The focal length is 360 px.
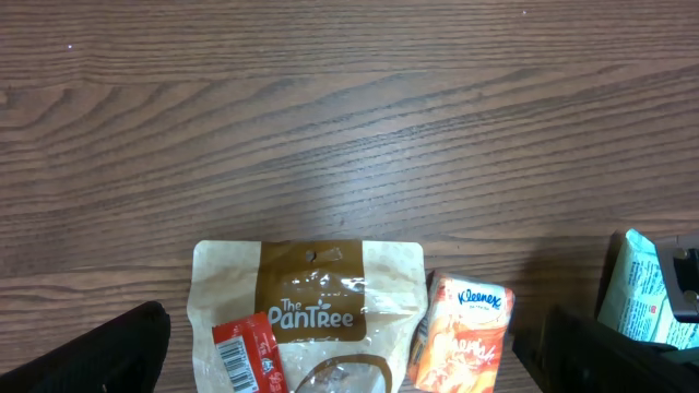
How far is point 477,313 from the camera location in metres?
0.23

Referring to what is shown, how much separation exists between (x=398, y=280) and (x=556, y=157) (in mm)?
154

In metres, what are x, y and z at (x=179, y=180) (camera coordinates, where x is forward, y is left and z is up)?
(0.238, 0.116, 0.011)

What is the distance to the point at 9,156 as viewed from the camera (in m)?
0.23

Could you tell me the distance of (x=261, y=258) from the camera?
0.772 feet

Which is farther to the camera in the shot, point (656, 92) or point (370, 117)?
point (656, 92)

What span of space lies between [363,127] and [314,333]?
5.56 inches

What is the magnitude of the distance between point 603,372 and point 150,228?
0.25 meters

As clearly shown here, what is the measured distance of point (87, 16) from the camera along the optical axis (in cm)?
23.7

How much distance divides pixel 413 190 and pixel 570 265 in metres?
0.13

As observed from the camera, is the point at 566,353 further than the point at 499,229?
No

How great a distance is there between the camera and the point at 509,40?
26.8 centimetres

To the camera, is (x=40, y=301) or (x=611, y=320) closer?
(x=40, y=301)

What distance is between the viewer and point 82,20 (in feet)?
0.78

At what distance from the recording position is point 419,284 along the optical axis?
0.792 feet

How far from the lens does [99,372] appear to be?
0.228ft

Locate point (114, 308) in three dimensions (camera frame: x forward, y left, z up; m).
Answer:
(0.229, 0.155, -0.072)
